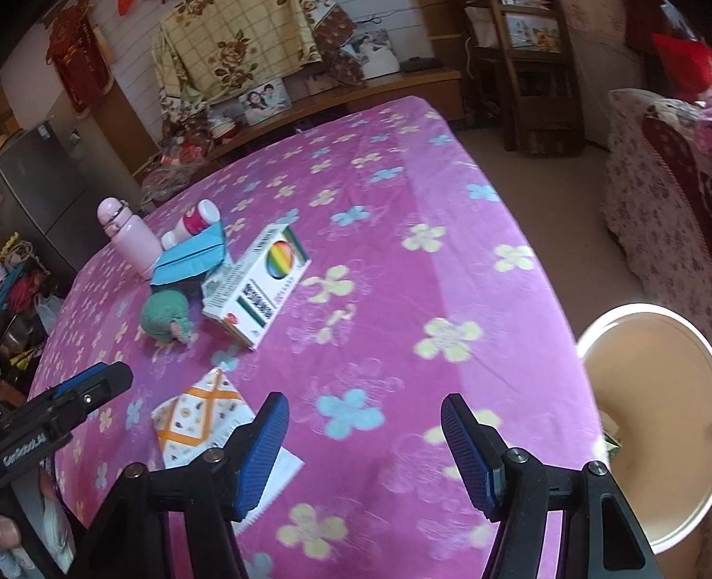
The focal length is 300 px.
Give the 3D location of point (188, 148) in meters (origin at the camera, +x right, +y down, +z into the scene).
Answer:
(-0.889, -0.779, 1.260)

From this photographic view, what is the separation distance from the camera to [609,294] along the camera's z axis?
0.57 meters

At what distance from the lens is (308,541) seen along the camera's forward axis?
0.12 meters

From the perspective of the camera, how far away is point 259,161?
24.41 inches

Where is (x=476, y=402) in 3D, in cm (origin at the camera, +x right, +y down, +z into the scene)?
(7.0, 6.4, 15.2)

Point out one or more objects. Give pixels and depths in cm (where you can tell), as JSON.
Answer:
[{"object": "sofa", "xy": [668, 172]}, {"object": "white box", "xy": [262, 287], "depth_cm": 23.4}, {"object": "white bin", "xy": [663, 397]}]

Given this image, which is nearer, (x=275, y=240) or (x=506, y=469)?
(x=506, y=469)

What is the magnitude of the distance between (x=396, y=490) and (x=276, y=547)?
3.42 inches

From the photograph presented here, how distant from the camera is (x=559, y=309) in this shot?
0.17 meters

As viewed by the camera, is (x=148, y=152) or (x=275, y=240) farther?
(x=148, y=152)

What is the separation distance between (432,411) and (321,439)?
7.2 centimetres

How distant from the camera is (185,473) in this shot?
2.37 inches

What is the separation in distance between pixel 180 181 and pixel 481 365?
1.65 m

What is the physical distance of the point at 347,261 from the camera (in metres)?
0.27

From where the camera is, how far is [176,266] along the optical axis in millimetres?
292

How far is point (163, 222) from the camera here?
2.090 ft

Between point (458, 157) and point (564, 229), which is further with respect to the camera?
point (564, 229)
